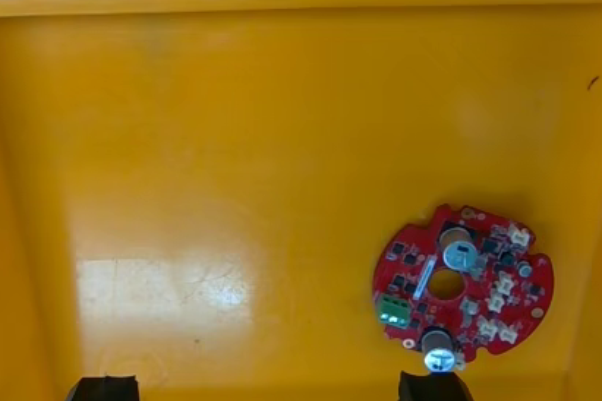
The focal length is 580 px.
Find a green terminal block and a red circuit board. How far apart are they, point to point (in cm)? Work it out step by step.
Green terminal block: pixel (388, 309), depth ≈ 30.0 cm
Red circuit board: pixel (503, 293), depth ≈ 29.3 cm
Difference in the image plane ≈ 5.8 cm
Depth difference = 30.0 − 29.3 = 0.7 cm
Total distance = √(difference in the image plane² + depth difference²) = √(5.8² + 0.7²) = 5.8 cm
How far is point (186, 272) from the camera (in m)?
0.304
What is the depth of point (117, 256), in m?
0.299
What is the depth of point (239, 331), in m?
0.319
